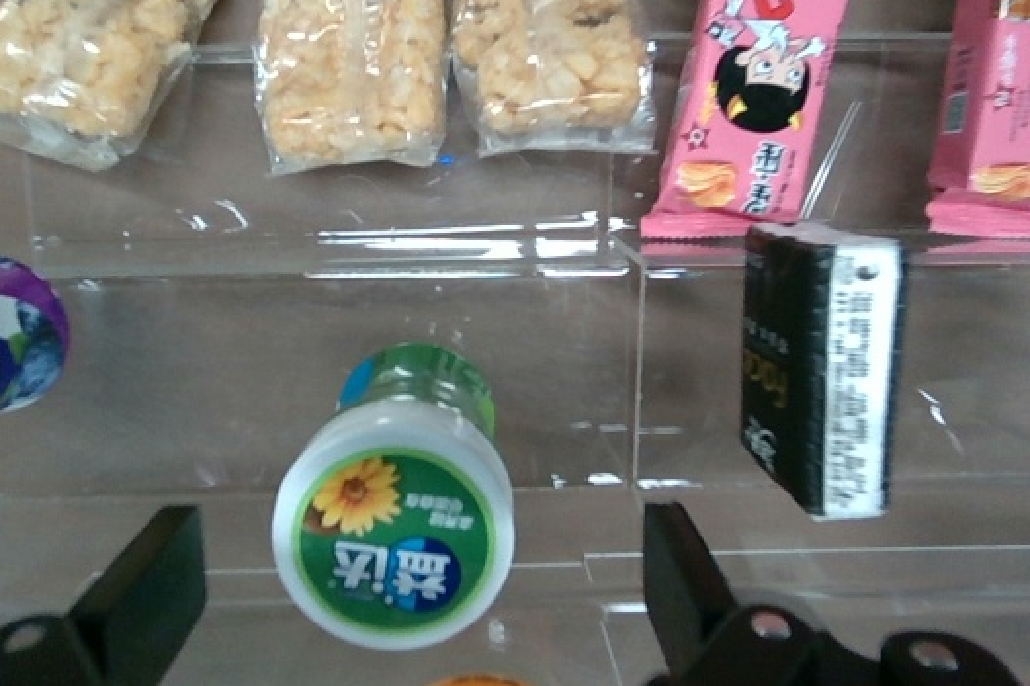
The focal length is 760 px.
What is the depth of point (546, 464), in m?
0.340
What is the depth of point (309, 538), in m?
0.171
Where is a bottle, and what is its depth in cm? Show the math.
Position in the image: (393, 507)
Edges: (276, 497), (511, 497)
Size in the image = 511 − 276 = 235 px
Actual size ≈ 5.3 cm
Depth = focal length × actual size ÷ size in the image = 760 × 5.3 ÷ 235 = 17.1 cm
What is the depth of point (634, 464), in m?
0.341
